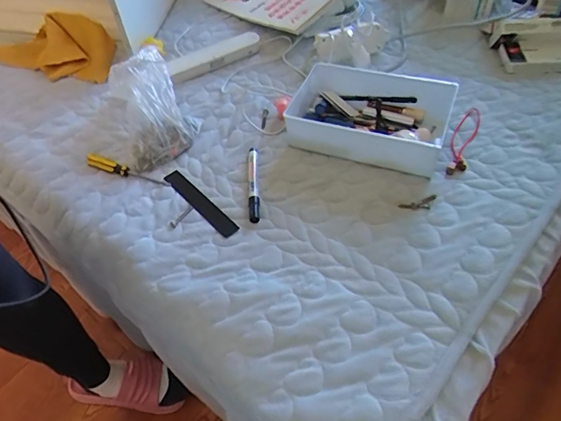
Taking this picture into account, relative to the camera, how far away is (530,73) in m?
0.713

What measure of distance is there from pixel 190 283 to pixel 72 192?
243 mm

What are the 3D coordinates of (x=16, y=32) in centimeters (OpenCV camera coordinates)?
(-56.2, -37.9, 91.0)

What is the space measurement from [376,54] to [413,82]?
0.553 feet

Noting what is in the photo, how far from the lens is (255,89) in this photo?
744 millimetres

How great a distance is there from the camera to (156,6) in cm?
86.7

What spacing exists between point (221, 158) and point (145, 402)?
0.509 m

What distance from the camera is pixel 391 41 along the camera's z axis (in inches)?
30.80

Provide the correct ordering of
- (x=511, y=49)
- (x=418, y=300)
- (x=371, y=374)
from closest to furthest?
(x=371, y=374), (x=418, y=300), (x=511, y=49)

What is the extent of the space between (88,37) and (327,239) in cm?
61.4

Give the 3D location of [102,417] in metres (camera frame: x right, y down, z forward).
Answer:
(-0.353, 0.411, 0.848)

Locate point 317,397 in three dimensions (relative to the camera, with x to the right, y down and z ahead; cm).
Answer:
(3.6, 18.2, 41.6)

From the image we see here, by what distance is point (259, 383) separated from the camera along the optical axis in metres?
0.437

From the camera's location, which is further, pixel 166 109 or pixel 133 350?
pixel 133 350

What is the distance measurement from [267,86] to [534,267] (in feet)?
1.627

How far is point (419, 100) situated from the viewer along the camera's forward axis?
0.643 m

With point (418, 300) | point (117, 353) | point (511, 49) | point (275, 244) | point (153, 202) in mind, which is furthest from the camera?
point (117, 353)

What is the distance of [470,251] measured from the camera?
0.505 metres

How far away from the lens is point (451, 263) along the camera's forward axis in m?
0.498

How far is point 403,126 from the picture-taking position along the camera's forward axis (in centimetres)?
64.0

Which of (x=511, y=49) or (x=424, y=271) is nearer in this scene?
(x=424, y=271)

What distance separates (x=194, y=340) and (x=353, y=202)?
0.874ft

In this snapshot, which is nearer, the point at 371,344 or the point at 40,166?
the point at 371,344
